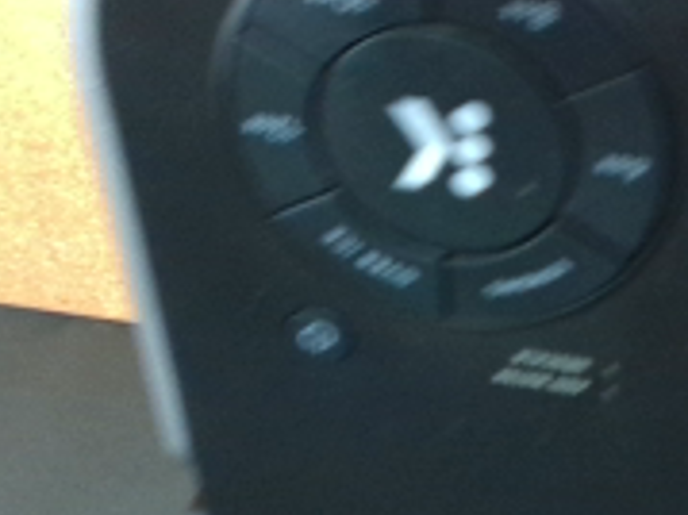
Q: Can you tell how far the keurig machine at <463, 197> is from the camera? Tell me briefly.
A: The keurig machine at <463, 197> sits 6.9 in from the camera.
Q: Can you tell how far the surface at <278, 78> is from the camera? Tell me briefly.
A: The surface at <278, 78> sits 6.8 in from the camera.
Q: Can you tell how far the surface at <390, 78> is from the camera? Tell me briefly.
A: The surface at <390, 78> sits 6.6 in from the camera.
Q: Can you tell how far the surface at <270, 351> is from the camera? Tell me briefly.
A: The surface at <270, 351> sits 8.2 in from the camera.
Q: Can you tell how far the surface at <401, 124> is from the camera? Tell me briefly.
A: The surface at <401, 124> sits 6.7 in from the camera.
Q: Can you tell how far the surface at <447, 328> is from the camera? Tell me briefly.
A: The surface at <447, 328> sits 7.6 in from the camera.
